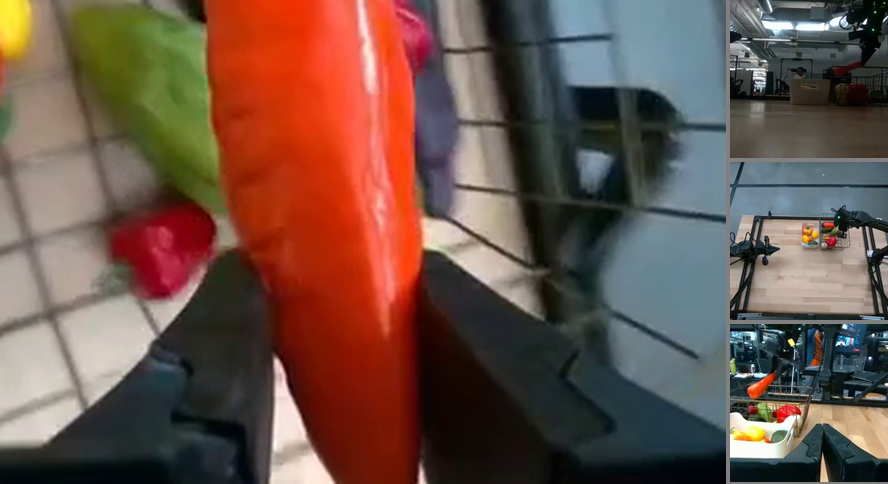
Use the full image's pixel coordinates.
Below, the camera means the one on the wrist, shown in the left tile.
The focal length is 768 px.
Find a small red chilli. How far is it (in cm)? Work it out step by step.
Location: (159, 247)
Edges: (130, 269), (209, 218)
Size in the image = √((209 − 130)² + (269 − 218)²) = 94 px
Physical size ≈ 3.0 cm
Distance from the camera = focal length × physical size / size in the image = 768 × 3.0 / 94 = 24.5 cm
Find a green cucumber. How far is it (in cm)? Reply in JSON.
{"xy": [151, 90], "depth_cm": 21.8}
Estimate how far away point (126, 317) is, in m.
0.260
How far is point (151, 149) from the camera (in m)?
0.228
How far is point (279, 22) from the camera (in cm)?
9.0
